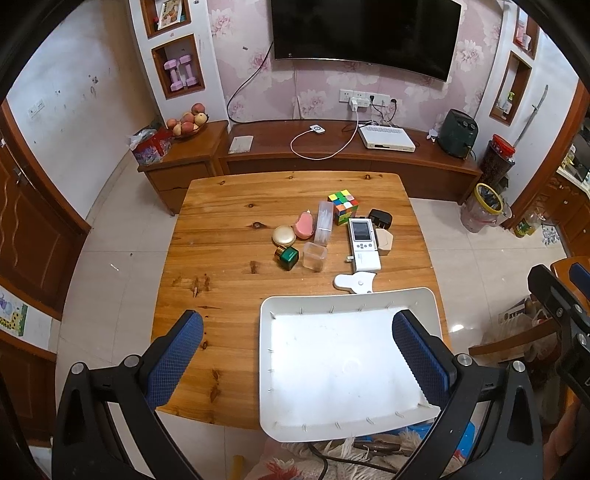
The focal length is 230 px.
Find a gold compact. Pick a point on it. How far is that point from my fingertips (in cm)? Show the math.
Where the fingertips would meet: pixel (295, 306), depth ~ 13.1 cm
Gold compact: pixel (284, 235), depth ~ 49.2 cm
Forward = object depth - fingertip depth = 49.2 - 13.1 = 36.1 cm
Right of the fingertips ~ -2.4 cm
Down from the fingertips ~ -5.9 cm
Total distance = sqrt(forward**2 + right**2 + down**2) = sqrt(36.1**2 + (-2.4)**2 + (-5.9)**2) = 36.7 cm
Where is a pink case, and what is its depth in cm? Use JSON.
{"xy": [304, 225], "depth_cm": 50.2}
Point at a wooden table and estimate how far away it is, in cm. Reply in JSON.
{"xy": [229, 207], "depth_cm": 56.3}
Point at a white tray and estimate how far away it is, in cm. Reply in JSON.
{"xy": [430, 297], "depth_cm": 35.1}
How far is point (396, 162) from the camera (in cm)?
114.0
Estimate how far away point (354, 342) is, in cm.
38.6
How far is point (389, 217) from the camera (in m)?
0.510
